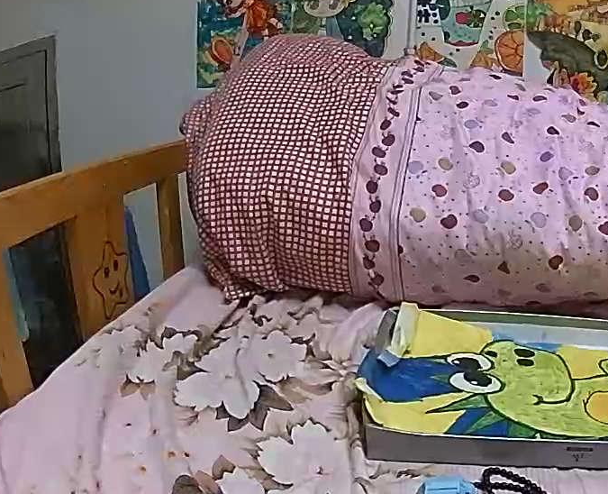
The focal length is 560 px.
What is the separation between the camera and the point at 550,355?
23.24 inches

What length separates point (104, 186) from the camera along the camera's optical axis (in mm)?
688

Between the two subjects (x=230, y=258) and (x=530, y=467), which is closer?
(x=530, y=467)

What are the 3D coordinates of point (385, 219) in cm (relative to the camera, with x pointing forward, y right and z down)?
(68.3, 9.9, -3.5)

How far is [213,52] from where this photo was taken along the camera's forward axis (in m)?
1.396

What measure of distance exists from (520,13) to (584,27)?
0.530 ft

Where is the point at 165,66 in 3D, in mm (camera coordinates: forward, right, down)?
(1432, -385, -504)

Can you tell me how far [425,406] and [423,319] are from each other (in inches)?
5.73

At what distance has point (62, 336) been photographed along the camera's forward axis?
5.852 ft

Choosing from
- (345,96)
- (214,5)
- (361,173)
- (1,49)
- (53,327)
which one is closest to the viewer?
(361,173)

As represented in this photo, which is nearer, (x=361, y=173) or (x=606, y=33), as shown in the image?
(x=361, y=173)

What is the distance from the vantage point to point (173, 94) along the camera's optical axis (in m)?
1.448

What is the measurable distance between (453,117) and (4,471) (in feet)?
2.185

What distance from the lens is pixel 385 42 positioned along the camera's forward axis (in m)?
1.305

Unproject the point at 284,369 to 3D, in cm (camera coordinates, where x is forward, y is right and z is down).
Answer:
(59.9, -2.3, 13.3)

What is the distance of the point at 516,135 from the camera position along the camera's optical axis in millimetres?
689

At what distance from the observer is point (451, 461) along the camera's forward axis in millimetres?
421

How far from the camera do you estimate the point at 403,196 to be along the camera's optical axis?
0.685 metres

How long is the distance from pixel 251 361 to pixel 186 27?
1104mm

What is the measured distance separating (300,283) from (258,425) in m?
0.314

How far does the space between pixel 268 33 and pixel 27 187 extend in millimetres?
965

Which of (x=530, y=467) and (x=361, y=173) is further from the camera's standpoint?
(x=361, y=173)

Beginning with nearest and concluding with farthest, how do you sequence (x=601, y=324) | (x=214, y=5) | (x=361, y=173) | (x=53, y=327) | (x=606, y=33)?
(x=601, y=324) < (x=361, y=173) < (x=606, y=33) < (x=214, y=5) < (x=53, y=327)
